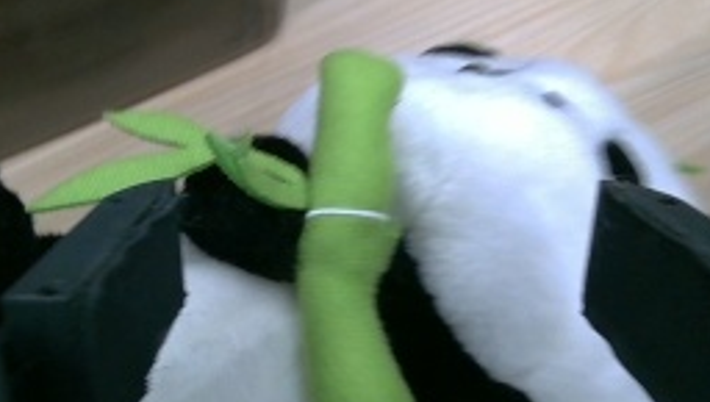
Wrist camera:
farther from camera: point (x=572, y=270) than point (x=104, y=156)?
no
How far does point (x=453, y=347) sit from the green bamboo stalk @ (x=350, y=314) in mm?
approx. 31 mm
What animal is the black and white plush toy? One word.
Panda
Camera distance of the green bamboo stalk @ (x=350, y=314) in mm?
approx. 136 mm
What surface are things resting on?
They are on a light surface with a wood-grain look.
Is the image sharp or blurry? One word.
Blurry
